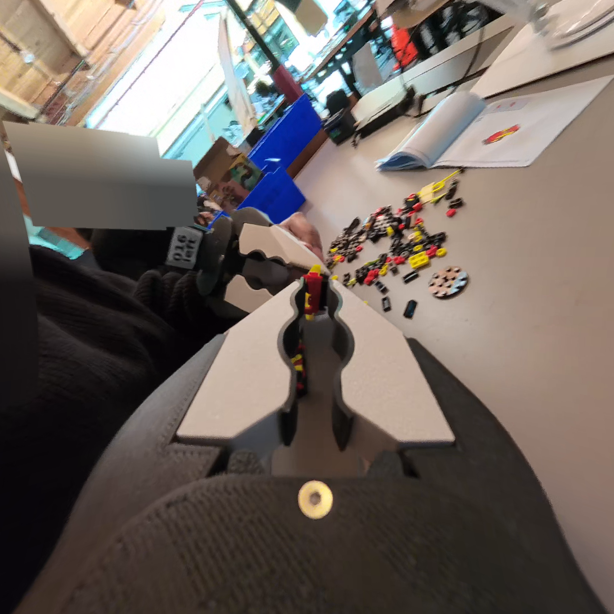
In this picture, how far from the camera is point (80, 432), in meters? 0.211 m
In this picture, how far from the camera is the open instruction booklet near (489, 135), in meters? 0.306 m
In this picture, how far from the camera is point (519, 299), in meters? 0.184 m
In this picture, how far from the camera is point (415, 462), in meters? 0.059 m
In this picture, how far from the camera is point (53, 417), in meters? 0.202 m
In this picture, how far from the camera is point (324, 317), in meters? 0.336 m
